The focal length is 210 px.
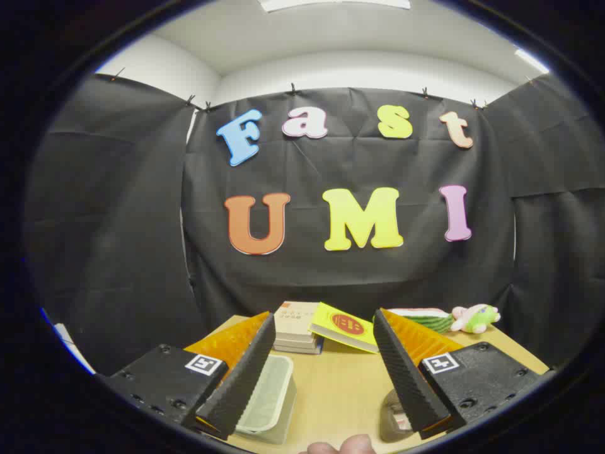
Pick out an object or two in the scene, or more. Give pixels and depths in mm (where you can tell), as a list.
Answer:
- watermelon-slice toy (427, 318): 530 mm
- storage box (268, 393)
- pink-and-green plush toy (474, 318): 473 mm
- wooden tabletop (342, 384): 396 mm

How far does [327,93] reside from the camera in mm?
1054

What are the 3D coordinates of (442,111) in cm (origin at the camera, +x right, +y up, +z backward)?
(87.9, 89.4, -90.5)

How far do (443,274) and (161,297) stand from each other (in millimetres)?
1450

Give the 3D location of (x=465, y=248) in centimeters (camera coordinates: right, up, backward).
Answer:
(82.2, -11.9, -80.7)

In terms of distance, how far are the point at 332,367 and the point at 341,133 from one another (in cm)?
120.1

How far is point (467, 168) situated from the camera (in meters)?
0.83

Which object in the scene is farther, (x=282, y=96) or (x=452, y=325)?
(x=282, y=96)

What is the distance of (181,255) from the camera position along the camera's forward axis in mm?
1017

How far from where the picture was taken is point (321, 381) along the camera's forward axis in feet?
1.39

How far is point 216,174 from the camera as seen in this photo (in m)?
1.11

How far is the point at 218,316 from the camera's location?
102.2cm

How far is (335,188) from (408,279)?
61.1 centimetres

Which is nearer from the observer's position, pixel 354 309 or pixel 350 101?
pixel 354 309

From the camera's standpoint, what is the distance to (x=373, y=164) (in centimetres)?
95.7

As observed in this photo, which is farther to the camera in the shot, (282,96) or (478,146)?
(282,96)

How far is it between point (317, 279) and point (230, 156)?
927mm

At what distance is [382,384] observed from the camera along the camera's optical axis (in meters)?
0.37
